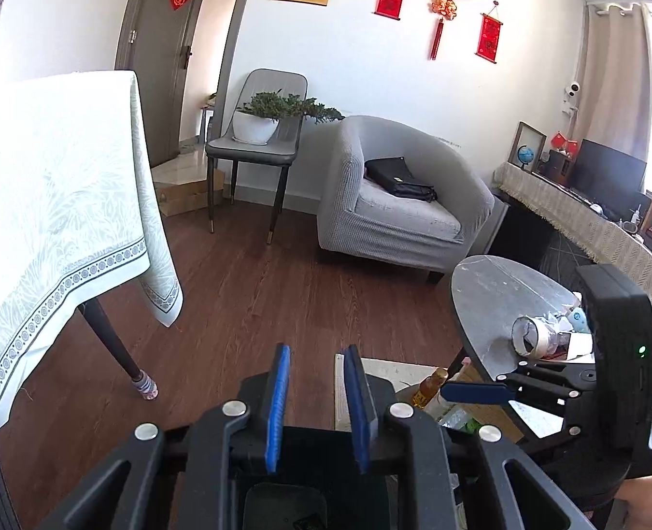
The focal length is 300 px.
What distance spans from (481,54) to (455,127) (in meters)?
0.534

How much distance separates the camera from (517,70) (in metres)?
1.263

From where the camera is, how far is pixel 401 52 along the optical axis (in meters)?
1.310

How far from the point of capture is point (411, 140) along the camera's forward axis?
1481 millimetres

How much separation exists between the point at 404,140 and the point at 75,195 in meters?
1.555

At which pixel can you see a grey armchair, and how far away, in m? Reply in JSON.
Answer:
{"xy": [395, 208], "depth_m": 1.154}

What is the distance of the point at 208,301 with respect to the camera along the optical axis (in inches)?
38.88

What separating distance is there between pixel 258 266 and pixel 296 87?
976 mm

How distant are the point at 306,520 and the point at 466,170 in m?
1.445

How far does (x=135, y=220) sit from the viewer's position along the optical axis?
341 millimetres

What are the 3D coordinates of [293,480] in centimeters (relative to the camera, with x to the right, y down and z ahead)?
(-6.6, 46.7, 51.7)

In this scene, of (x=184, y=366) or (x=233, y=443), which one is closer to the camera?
(x=233, y=443)

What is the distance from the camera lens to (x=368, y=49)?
4.317 ft

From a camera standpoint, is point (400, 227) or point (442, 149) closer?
point (400, 227)

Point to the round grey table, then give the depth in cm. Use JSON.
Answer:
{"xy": [487, 290], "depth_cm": 39.3}

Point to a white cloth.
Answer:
(28, 228)

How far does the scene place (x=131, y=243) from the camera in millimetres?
342

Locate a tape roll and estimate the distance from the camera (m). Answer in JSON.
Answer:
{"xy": [528, 336], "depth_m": 0.294}

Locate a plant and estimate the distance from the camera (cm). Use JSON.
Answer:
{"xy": [273, 106], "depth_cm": 112.3}

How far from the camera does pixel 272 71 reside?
1367 millimetres

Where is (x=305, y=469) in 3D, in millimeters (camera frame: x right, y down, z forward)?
(-37, 402, 483)

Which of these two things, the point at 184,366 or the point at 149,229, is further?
the point at 184,366
